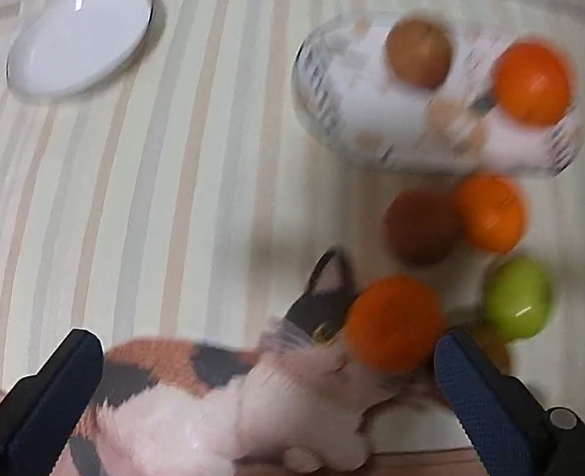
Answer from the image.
estimated depth of pixel 299,41 (cm) = 35.8
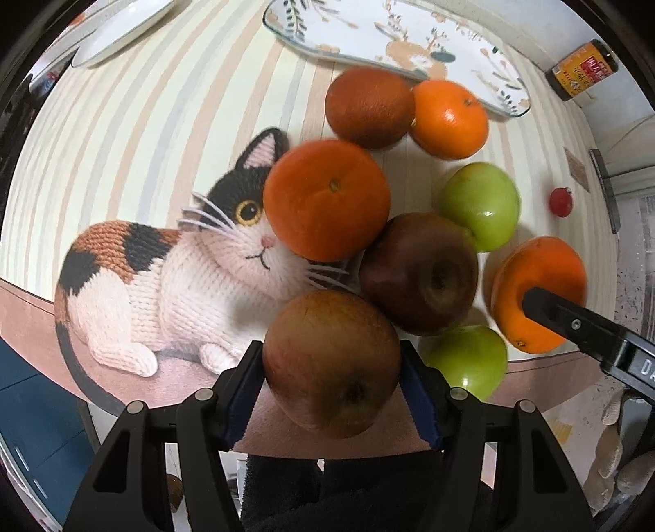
estimated depth of pixel 327,77 (cm) = 15.1
